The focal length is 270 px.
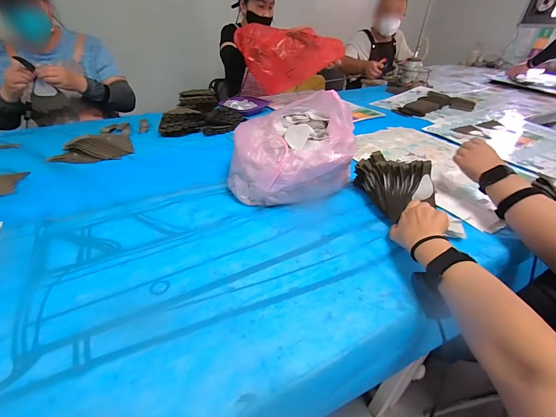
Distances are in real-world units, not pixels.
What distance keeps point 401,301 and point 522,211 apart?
292mm

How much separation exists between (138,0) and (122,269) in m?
1.42

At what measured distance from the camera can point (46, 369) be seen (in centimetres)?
34.2

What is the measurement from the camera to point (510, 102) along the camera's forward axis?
4.503 ft

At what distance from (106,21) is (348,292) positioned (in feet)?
5.09

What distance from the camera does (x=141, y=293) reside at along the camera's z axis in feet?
1.43

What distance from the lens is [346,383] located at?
15.51 inches

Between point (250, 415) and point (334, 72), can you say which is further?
point (334, 72)

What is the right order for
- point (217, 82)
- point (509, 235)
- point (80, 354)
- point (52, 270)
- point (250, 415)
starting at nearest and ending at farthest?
point (250, 415), point (80, 354), point (52, 270), point (509, 235), point (217, 82)

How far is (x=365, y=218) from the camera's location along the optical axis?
587mm

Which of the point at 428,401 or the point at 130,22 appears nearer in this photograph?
the point at 428,401

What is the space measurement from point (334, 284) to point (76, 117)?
143.8cm

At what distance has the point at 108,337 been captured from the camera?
0.38m

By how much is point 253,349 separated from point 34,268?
417mm

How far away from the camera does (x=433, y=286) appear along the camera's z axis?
0.39 meters

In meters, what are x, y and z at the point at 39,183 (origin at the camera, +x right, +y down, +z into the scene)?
(-0.652, -0.067, 0.744)

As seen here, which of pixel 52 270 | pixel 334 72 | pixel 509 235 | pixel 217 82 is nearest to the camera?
pixel 52 270

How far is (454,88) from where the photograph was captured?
63.20 inches

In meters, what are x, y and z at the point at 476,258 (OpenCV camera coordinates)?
(0.368, 0.092, 0.504)

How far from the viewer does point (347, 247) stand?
514 mm

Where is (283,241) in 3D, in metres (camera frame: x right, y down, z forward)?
(0.011, 0.066, 0.534)

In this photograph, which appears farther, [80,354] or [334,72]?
[334,72]

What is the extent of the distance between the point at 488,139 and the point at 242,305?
106.6cm
